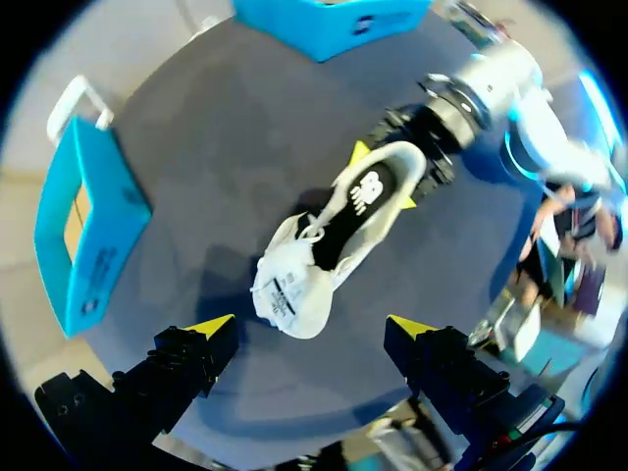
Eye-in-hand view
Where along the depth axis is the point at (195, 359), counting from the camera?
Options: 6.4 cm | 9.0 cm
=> 6.4 cm
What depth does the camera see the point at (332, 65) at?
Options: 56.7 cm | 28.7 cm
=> 28.7 cm
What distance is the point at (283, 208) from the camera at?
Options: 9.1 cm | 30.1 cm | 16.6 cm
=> 30.1 cm
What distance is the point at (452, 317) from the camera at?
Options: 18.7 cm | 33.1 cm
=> 33.1 cm
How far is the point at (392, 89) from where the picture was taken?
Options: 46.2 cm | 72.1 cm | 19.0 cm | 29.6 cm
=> 29.6 cm
